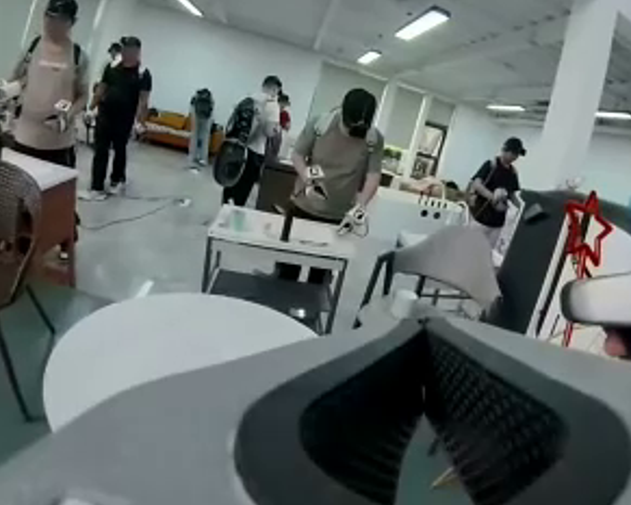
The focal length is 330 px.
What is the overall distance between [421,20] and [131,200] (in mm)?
3695

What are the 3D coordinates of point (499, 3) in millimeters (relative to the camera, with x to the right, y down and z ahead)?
(1588, -2287, 2093)

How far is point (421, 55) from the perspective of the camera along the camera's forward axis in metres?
3.96

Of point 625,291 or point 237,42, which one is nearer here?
point 625,291

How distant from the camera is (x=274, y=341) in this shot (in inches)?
30.04

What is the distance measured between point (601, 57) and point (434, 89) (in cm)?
311.9

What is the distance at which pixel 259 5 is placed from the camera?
4.38 m

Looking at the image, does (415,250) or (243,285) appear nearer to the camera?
(415,250)

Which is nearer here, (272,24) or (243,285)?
(243,285)

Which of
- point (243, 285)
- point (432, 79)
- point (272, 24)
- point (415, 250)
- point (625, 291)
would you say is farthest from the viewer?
point (272, 24)

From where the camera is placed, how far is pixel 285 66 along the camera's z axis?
4.98 metres

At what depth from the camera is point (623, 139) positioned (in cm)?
319.4

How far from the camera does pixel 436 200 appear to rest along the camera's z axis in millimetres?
4410

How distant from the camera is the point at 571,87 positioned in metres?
1.40

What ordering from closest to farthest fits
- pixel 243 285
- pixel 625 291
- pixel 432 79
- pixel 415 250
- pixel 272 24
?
pixel 625 291
pixel 415 250
pixel 243 285
pixel 432 79
pixel 272 24

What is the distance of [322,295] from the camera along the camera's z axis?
6.615 feet

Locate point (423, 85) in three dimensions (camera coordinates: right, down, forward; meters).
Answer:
(1.481, -2.408, 4.139)

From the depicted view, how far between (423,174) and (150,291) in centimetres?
383.7

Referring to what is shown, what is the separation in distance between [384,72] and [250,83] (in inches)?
90.43

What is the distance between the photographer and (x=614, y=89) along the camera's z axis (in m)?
2.62

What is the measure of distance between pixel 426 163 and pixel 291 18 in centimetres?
314.3

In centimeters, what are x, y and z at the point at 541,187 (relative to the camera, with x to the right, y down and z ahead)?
(136.2, -34.6, 165.9)

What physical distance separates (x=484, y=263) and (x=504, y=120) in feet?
13.50
